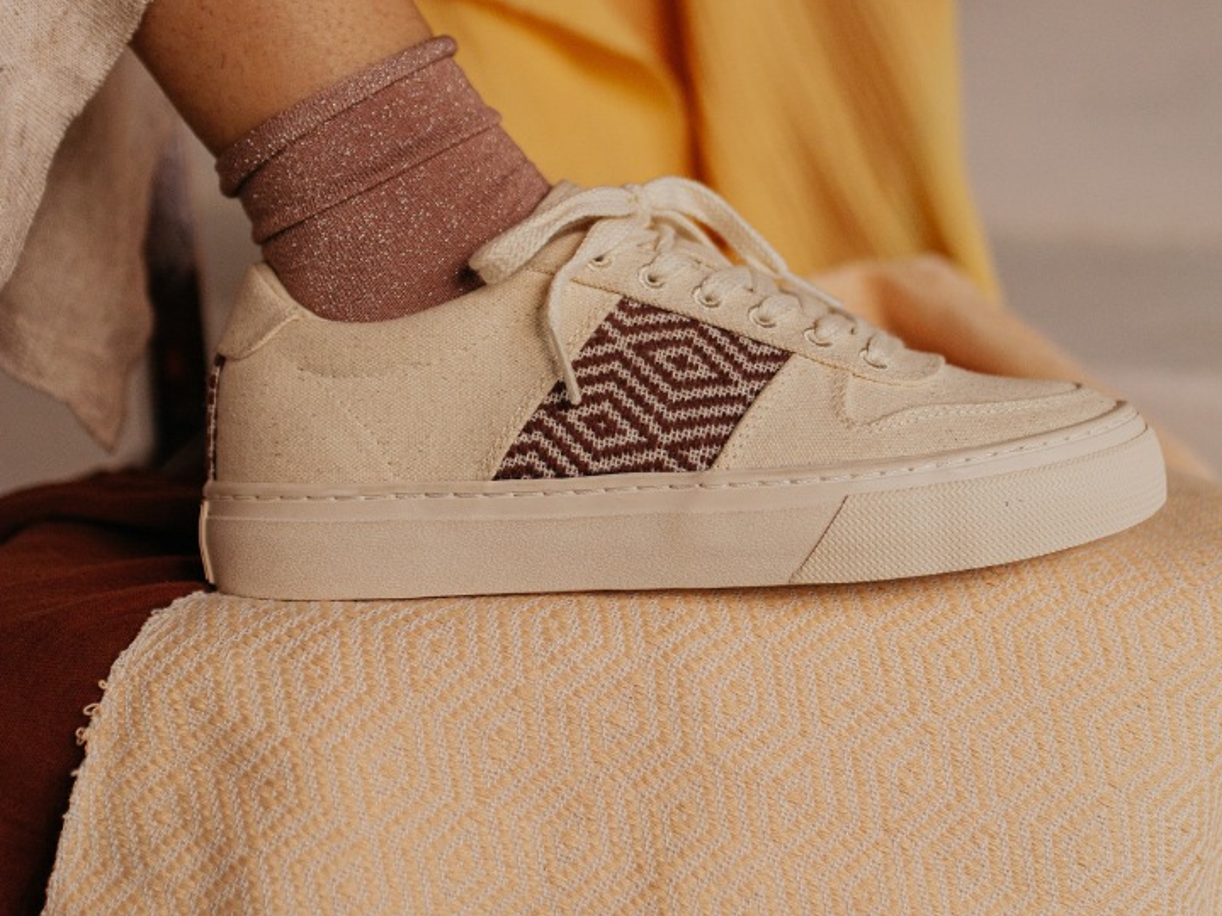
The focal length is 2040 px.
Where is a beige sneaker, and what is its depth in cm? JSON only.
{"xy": [638, 430], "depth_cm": 58.6}
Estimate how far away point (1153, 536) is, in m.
0.612
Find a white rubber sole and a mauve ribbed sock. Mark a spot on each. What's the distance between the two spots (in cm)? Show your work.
White rubber sole: at (684, 520), depth ≈ 57.5 cm
Mauve ribbed sock: at (381, 187), depth ≈ 61.1 cm
Offset in the image plane ≈ 13.2 cm
Depth offset = 61.1 - 57.5 = 3.6 cm
Distance = √(offset in the image plane² + depth offset²) = √(13.2² + 3.6²) = 13.7 cm
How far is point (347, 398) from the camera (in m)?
0.594
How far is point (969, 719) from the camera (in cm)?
56.4
